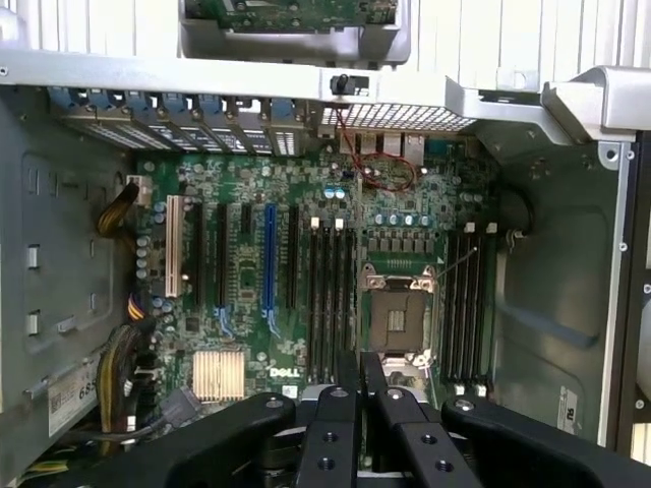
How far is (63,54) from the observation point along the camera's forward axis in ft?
0.623

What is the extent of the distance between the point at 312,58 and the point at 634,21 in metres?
0.317

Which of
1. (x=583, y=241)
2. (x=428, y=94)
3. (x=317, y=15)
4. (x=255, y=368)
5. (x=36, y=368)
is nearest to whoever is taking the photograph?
(x=428, y=94)

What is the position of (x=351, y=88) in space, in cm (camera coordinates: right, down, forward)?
(1.3, -8.0, 20.1)

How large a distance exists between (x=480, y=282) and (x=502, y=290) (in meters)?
0.021

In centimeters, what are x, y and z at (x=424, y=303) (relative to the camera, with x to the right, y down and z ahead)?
(9.1, 5.0, 36.3)

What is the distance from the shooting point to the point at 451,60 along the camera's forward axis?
37.6 cm

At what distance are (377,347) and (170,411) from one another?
0.620ft

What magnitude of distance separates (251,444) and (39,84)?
20.0 centimetres

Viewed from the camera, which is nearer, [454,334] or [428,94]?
[428,94]

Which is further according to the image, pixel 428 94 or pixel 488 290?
pixel 488 290

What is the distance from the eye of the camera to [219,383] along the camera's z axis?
354 millimetres

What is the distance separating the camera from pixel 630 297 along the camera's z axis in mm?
223

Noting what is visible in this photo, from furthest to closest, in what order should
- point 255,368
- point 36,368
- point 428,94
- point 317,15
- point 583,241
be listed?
point 255,368 → point 317,15 → point 583,241 → point 36,368 → point 428,94

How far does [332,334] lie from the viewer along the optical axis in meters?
0.357

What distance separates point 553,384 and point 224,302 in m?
0.263

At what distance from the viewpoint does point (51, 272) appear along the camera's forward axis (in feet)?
0.794

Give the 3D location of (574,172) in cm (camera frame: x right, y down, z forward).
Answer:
(16.5, -5.1, 26.2)

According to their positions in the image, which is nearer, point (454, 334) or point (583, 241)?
point (583, 241)

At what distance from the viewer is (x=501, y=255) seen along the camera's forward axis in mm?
359

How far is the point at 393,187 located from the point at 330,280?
0.099m

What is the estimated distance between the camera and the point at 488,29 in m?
0.377

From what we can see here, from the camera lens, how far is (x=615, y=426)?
9.15 inches
